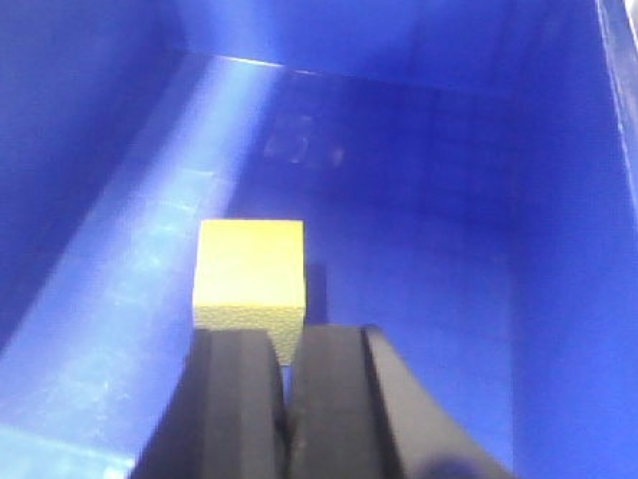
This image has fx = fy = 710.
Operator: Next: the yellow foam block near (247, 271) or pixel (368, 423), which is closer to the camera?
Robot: Pixel (368, 423), I think.
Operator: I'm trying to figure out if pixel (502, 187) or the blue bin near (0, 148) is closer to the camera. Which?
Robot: The blue bin near (0, 148) is closer.
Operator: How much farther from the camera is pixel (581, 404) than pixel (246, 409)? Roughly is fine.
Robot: The gap is 21 cm.
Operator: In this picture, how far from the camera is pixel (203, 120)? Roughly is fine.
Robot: It's 55 cm away.
